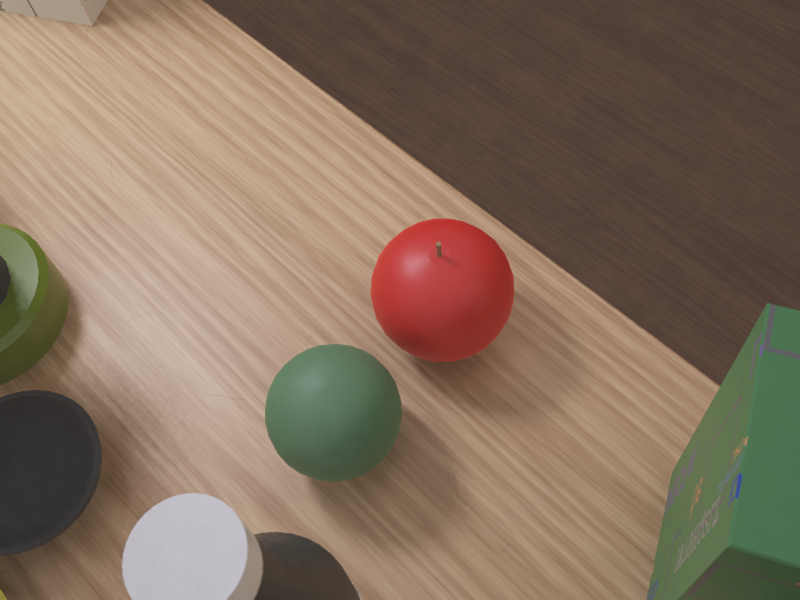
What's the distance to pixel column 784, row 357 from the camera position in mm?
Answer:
approximately 286 mm
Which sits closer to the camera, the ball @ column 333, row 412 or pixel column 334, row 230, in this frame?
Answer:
the ball @ column 333, row 412
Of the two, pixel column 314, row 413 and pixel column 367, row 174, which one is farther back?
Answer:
pixel column 367, row 174
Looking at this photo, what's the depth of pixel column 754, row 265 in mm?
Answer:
approximately 1203 mm
